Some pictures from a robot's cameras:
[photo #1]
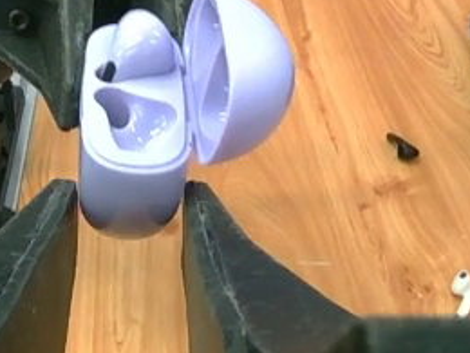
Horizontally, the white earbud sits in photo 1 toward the left.
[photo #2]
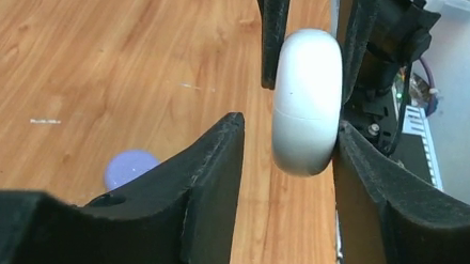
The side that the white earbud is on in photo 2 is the right.
